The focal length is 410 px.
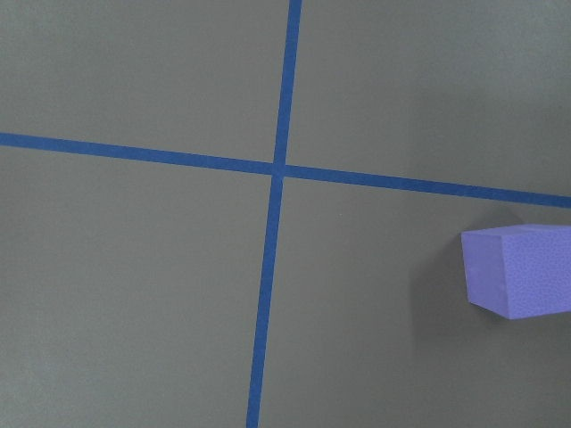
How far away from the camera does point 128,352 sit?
335mm

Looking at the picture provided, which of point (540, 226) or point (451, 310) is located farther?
point (451, 310)

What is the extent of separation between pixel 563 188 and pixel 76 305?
1.380 feet

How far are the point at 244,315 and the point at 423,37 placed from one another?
27.5 cm

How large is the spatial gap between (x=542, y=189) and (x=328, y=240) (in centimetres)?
19.2

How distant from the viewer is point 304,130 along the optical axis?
1.116 feet

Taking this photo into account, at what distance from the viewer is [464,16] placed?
13.68 inches

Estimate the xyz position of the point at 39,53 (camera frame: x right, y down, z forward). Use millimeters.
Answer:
(-193, -128, 323)

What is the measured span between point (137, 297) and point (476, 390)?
29.8 centimetres

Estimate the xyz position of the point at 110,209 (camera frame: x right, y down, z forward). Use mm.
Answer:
(-140, -5, 331)

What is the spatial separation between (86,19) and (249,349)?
11.59 inches

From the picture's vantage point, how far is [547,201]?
1.173 ft

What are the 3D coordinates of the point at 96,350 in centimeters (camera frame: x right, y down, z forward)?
(-15.2, 10.9, 33.3)

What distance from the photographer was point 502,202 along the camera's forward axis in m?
0.35

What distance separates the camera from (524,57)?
35.2 cm

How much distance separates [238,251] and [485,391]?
0.808ft

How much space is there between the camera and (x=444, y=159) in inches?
13.77

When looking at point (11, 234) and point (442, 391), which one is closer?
point (11, 234)

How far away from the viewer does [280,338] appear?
0.34m

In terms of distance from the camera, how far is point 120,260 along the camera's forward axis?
1.090 feet
